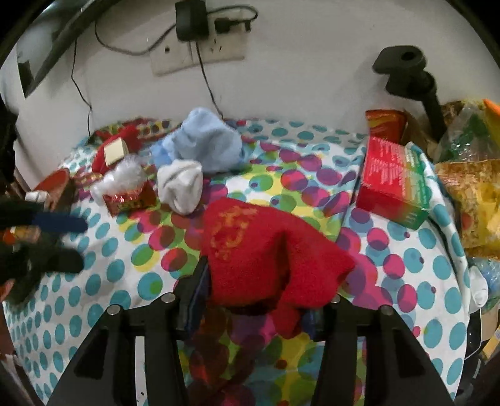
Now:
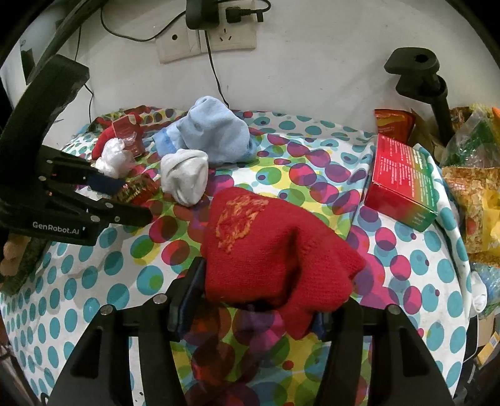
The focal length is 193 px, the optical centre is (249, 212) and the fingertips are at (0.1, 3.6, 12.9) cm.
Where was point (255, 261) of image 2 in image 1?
[249, 266]
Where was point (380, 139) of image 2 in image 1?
[371, 140]
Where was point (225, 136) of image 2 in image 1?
[217, 146]
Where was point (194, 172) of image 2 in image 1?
[189, 182]
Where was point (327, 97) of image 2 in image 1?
[318, 102]
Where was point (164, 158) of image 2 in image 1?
[161, 170]
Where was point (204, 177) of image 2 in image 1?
[198, 187]
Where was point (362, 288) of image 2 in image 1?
[354, 288]
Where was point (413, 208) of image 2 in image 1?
[405, 207]
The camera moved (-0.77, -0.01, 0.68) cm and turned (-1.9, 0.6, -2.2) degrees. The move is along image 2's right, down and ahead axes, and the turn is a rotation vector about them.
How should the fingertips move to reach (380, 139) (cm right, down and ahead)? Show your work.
In image 1: (371, 140)
Lens distortion: too large to triangulate
Estimated depth ≈ 17.7 cm
Right of the camera ≈ 15.5 cm
Down from the camera ≈ -8.7 cm
From the fingertips = (right, down, depth) - fingertips = (15.5, -8.7, 17.7) - (0.1, 3.6, 12.9) = (15.4, -12.3, 4.8) cm
Between the fingers? no
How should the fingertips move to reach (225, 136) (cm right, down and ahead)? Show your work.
In image 1: (217, 146)
Lens distortion: small
With the camera's turn undone = (217, 146) rotated by (1.9, -0.6, 2.2) degrees = (217, 137)
Disparity in x = 217 - 225 = -8 px, too small to triangulate
Estimated depth ≈ 17.4 cm
Right of the camera ≈ -2.3 cm
Down from the camera ≈ -7.3 cm
From the fingertips = (right, down, depth) - fingertips = (-2.3, -7.3, 17.4) - (0.1, 3.6, 12.9) = (-2.4, -10.9, 4.5) cm
Between the fingers? no
